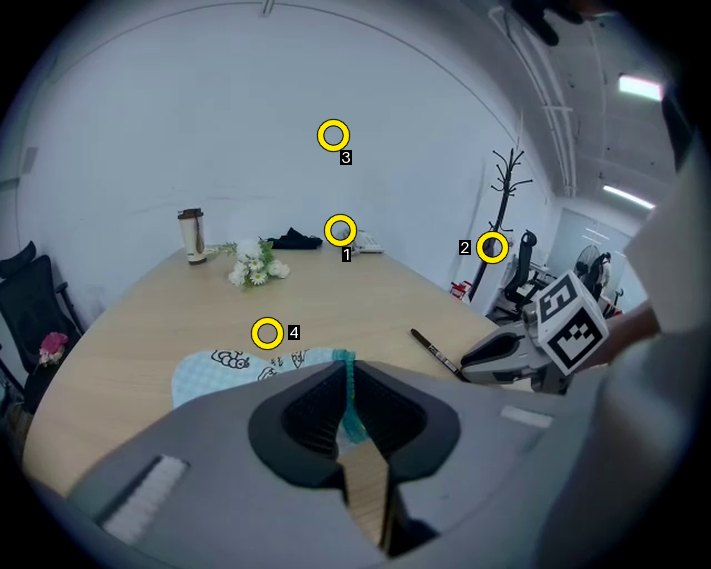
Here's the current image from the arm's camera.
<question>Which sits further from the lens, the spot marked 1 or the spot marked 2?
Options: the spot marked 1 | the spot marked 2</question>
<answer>the spot marked 2</answer>
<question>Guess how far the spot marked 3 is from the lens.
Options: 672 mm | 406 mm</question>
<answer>672 mm</answer>
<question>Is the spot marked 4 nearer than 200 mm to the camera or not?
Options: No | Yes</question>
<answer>No</answer>
